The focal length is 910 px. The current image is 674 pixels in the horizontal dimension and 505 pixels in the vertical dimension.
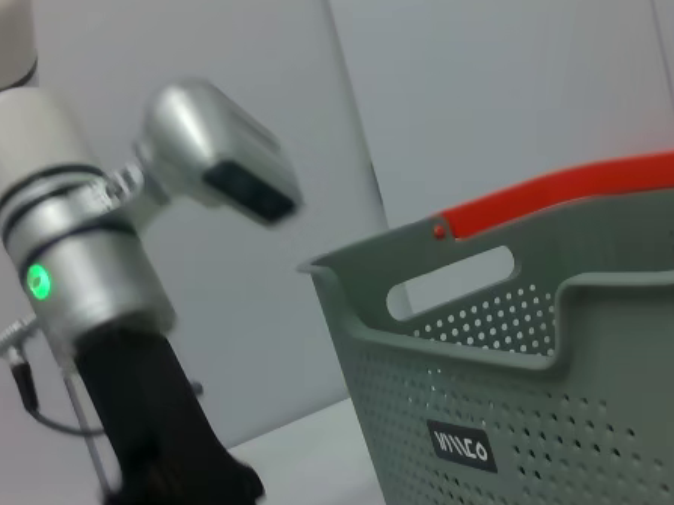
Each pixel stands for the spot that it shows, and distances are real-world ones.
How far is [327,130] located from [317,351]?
0.765 feet

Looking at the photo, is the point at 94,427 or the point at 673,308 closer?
the point at 673,308

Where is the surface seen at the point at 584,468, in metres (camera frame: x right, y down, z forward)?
(0.101, 0.088, 0.373)

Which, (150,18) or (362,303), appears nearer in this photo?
(362,303)

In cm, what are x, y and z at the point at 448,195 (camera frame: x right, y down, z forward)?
(10.7, -5.5, 87.6)

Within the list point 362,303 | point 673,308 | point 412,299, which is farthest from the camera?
point 412,299

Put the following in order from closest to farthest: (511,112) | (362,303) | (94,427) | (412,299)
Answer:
(362,303) < (511,112) < (94,427) < (412,299)

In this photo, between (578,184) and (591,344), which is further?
(578,184)

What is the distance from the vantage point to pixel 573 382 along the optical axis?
1.177 feet

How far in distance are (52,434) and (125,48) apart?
0.372 meters

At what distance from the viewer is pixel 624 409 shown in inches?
13.40

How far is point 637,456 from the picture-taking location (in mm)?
345

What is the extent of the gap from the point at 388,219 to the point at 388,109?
12.8 cm

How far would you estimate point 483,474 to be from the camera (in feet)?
1.462

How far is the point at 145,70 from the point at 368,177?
256mm

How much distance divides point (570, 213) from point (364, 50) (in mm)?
339

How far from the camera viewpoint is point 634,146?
0.661 m

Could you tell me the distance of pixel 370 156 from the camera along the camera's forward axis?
38.48 inches

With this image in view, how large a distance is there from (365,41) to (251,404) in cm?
38.4

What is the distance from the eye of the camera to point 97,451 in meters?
0.874

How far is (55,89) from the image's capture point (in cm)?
85.7

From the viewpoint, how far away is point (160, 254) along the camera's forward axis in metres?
0.895

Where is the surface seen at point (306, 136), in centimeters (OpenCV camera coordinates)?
(-3.1, -12.1, 95.2)
